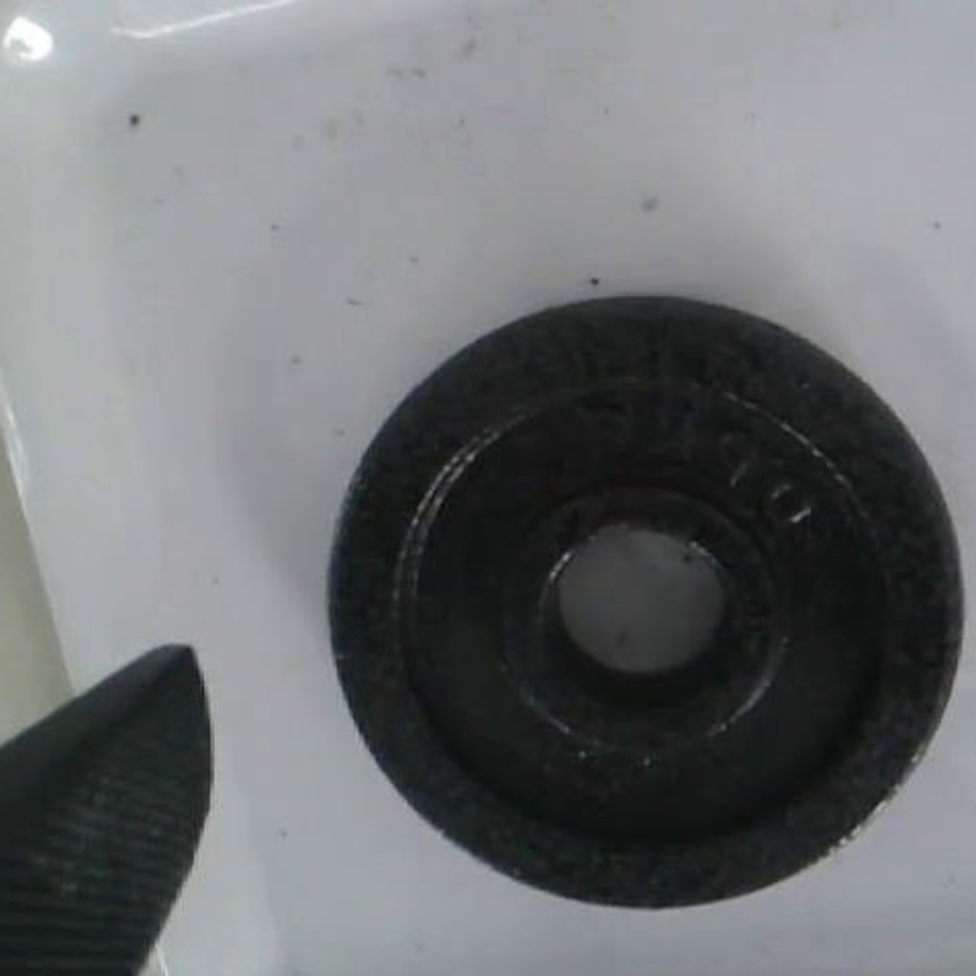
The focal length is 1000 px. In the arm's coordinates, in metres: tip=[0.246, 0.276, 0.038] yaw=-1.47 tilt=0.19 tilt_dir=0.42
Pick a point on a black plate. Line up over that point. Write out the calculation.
Black plate: pixel (644, 601)
Going straight down, the gripper lands at: (617, 614)
Gap right in the image ~ 0.004 m
Gap up in the image ~ 0.003 m
Image right, in the arm's axes = (cos(yaw), sin(yaw)) = (cos(-1.47), sin(-1.47)) = (0.101, -0.995)
Image up, in the arm's axes = (-sin(yaw), cos(yaw)) = (0.995, 0.101)
Move = gap right * image right + gap up * image up = 0.004 * (0.101, -0.995) + 0.003 * (0.995, 0.101) = (0.003, -0.004) m
Goal = tip + move = (0.246, 0.276) + (0.003, -0.004) = (0.249, 0.272) m
Distance to move = sqrt(0.003**2 + (-0.004)**2) = 0.005 m
Lined up before the move (within 0.02 m)? 0.005 < 0.02, so yes
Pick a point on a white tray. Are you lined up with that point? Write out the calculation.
White tray: pixel (881, 164)
Going straight down, the gripper lands at: (617, 614)
Gap right in the image ~ 0.035 m
Gap up in the image ~ 0.068 m
Image right, in the arm's axes = (cos(yaw), sin(yaw)) = (cos(-1.47), sin(-1.47)) = (0.101, -0.995)
Image up, in the arm's axes = (-sin(yaw), cos(yaw)) = (0.995, 0.101)
Move = gap right * image right + gap up * image up = 0.035 * (0.101, -0.995) + 0.068 * (0.995, 0.101) = (0.071, -0.028) m
Goal = tip + move = (0.246, 0.276) + (0.071, -0.028) = (0.317, 0.248) m
Distance to move = sqrt(0.071**2 + (-0.028)**2) = 0.076 m
Lined up (within 0.02 m)? 0.076 >= 0.02, so no
